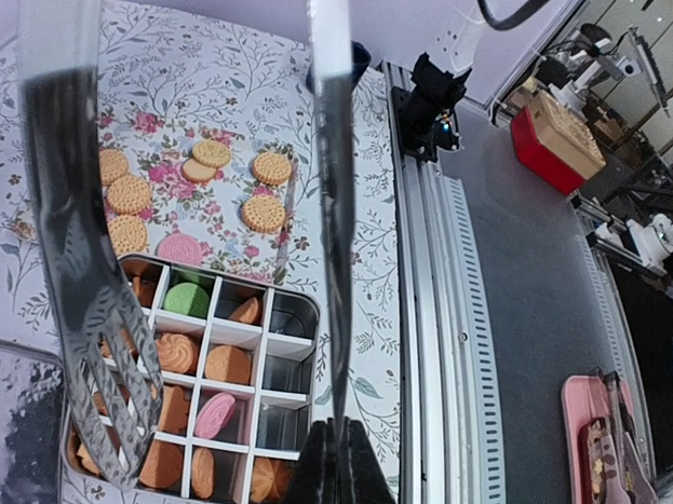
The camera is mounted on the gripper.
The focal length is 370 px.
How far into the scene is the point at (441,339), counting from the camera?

approximately 40.8 centimeters

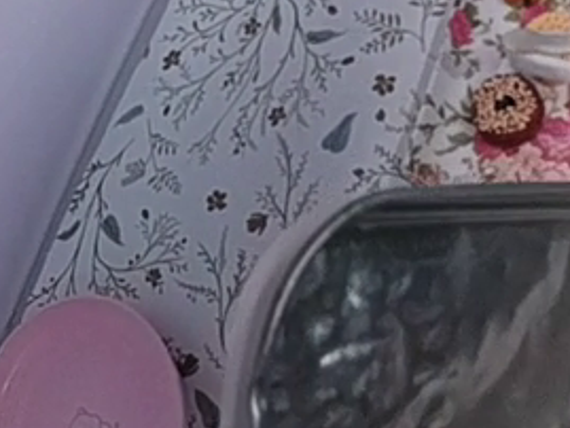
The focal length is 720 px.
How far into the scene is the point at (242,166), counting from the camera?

approximately 50.9 centimeters

